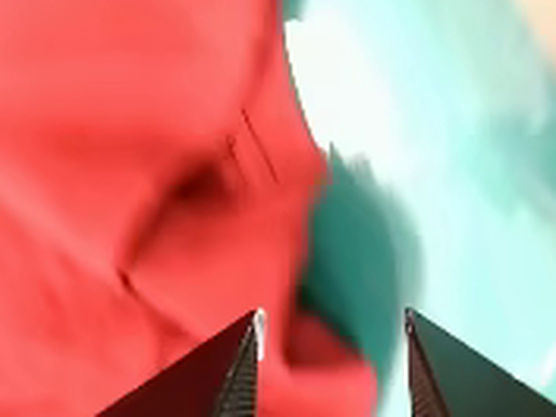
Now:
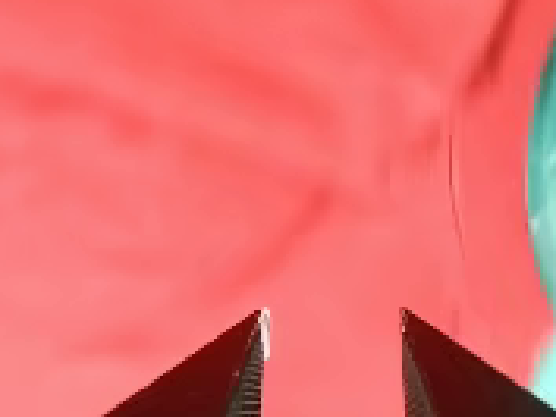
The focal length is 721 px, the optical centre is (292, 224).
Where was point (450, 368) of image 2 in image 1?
on the gripper
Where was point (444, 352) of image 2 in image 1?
on the gripper
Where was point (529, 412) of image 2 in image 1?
on the gripper
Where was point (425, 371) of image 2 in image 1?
on the gripper
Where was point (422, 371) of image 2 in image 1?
on the gripper
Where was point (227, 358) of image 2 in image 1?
on the gripper
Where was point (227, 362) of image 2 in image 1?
on the gripper
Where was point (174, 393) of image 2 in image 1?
on the gripper
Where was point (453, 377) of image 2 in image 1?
on the gripper
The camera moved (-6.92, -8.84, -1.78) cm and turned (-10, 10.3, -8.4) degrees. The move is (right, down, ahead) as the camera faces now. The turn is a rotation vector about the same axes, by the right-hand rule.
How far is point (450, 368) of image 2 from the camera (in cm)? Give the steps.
Match in image 1: it moves with the camera, so can't triangulate
Depth by eye: about 13.3 cm
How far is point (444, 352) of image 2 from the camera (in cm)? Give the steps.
Match in image 1: it moves with the camera, so can't triangulate
Depth by eye: about 14.1 cm
